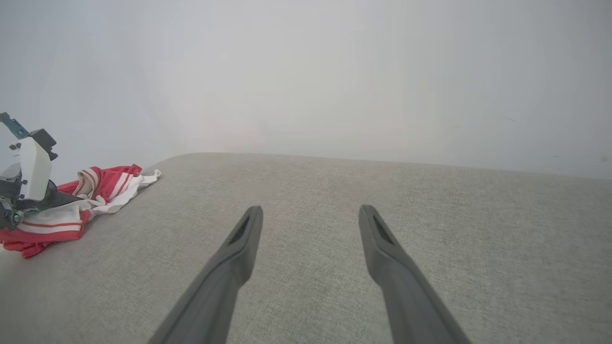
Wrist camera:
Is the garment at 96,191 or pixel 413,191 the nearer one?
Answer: pixel 413,191
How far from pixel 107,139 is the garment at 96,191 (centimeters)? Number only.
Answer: 61.9
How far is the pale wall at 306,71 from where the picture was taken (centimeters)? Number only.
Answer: 50.4
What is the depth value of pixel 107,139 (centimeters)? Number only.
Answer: 86.3
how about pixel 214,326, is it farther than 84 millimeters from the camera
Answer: No.
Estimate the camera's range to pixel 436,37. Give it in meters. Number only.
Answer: 0.379
